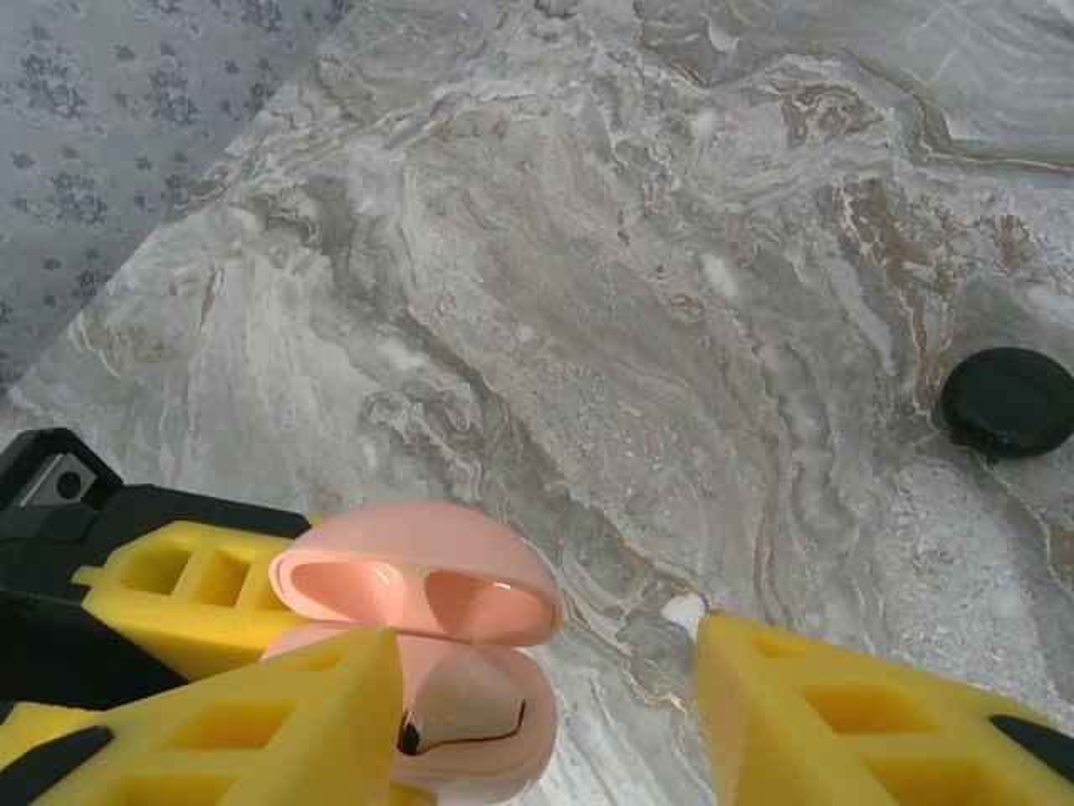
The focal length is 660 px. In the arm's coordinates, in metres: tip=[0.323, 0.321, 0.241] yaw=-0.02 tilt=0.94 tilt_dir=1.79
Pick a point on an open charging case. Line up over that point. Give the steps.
Open charging case: at (420, 596)
Spot straight below the gripper: (707, 702)
Error right in the image ≈ -0.021 m
Error up in the image ≈ 0.009 m
Image right, in the arm's axes = (cos(yaw), sin(yaw)) = (cos(-0.02), sin(-0.02)) = (1.000, -0.020)
Image up, in the arm's axes = (-sin(yaw), cos(yaw)) = (0.020, 1.000)
Move = error right × image right + error up × image up = -0.021 × (1.000, -0.020) + 0.009 × (0.020, 1.000) = (-0.021, 0.009) m
Target = tip + move = (0.323, 0.321) + (-0.021, 0.009) = (0.302, 0.330) m
Distance to move = √((-0.021)² + 0.009²) = 0.023 m
Lined up before the move (within 0.02 m)? 0.023 ≥ 0.02, so no
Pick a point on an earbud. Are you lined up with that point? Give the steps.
Earbud: at (462, 706)
Spot straight below the gripper: (707, 702)
Error right in the image ≈ -0.015 m
Error up in the image ≈ -0.007 m
Image right, in the arm's axes = (cos(yaw), sin(yaw)) = (cos(-0.02), sin(-0.02)) = (1.000, -0.020)
Image up, in the arm's axes = (-sin(yaw), cos(yaw)) = (0.020, 1.000)
Move = error right × image right + error up × image up = -0.015 × (1.000, -0.020) + (-0.007) × (0.020, 1.000) = (-0.015, -0.007) m
Target = tip + move = (0.323, 0.321) + (-0.015, -0.007) = (0.308, 0.314) m
Distance to move = √((-0.015)² + (-0.007)²) = 0.017 m
Lined up (within 0.02 m)? 0.017 < 0.02, so yes
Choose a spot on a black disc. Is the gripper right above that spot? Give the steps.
Black disc: at (1007, 398)
Spot straight below the gripper: (707, 702)
Error right in the image ≈ 0.140 m
Error up in the image ≈ 0.111 m
Image right, in the arm's axes = (cos(yaw), sin(yaw)) = (cos(-0.02), sin(-0.02)) = (1.000, -0.020)
Image up, in the arm's axes = (-sin(yaw), cos(yaw)) = (0.020, 1.000)
Move = error right × image right + error up × image up = 0.140 × (1.000, -0.020) + 0.111 × (0.020, 1.000) = (0.142, 0.108) m
Target = tip + move = (0.323, 0.321) + (0.142, 0.108) = (0.465, 0.429) m
Distance to move = √(0.142² + 0.108²) = 0.178 m
Lined up (within 0.02 m)? 0.178 ≥ 0.02, so no
